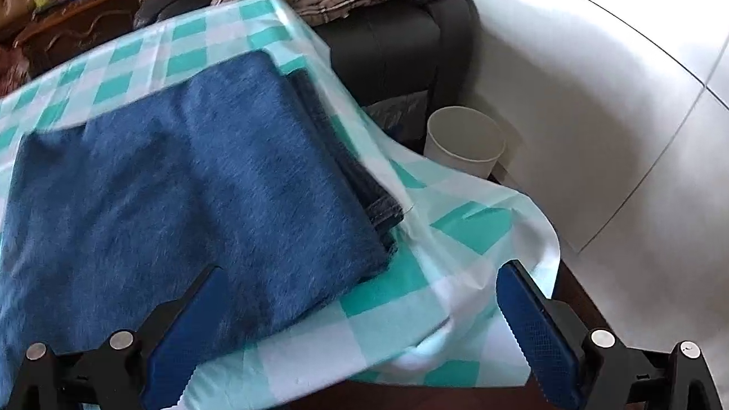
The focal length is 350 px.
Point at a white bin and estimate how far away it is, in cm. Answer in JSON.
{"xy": [464, 138], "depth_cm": 98.9}
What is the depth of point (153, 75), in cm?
37.6
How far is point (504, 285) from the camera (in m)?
0.105
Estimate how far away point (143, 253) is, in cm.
20.0
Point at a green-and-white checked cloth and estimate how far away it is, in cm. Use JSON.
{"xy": [426, 321], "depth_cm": 19.5}
